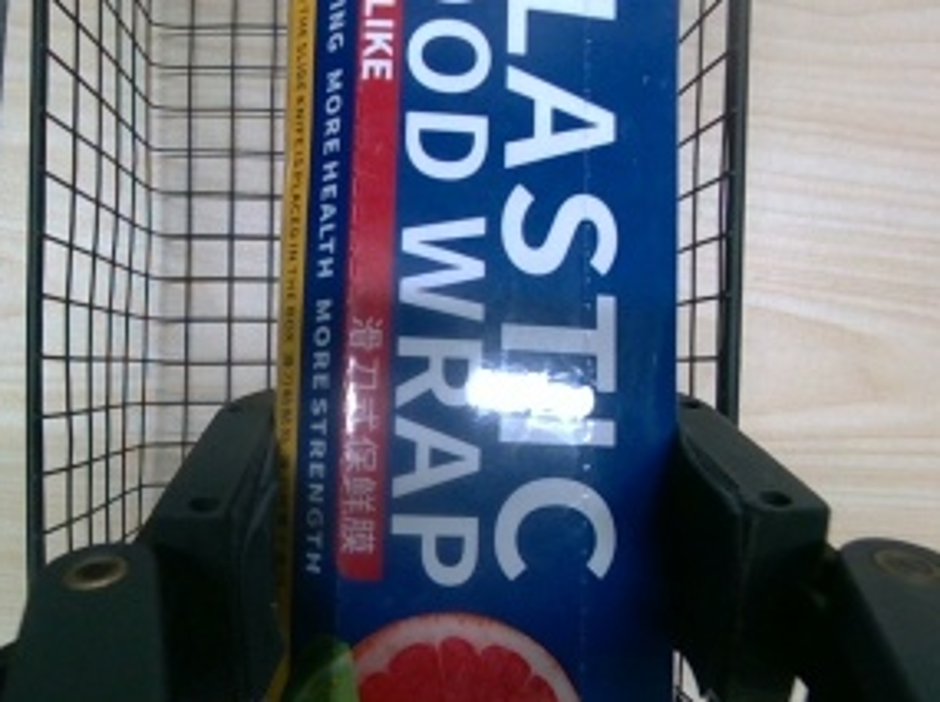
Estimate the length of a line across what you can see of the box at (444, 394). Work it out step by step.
Real span ≈ 4.5 cm
Edge pixels: (282, 393), (674, 397)
Span in the image = √((674 - 282)² + (397 - 393)²) = 392 px
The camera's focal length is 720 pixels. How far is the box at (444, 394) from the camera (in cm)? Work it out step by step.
Depth = focal length · real span / span in the image = 720 · 4.5 / 392 = 8.3 cm
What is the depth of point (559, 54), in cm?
8.4
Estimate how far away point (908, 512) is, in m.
0.236
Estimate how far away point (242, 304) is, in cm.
22.6
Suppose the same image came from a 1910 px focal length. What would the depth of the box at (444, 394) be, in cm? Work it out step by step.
Depth = focal length · real span / span in the image = 1910 · 4.5 / 392 = 21.9 cm
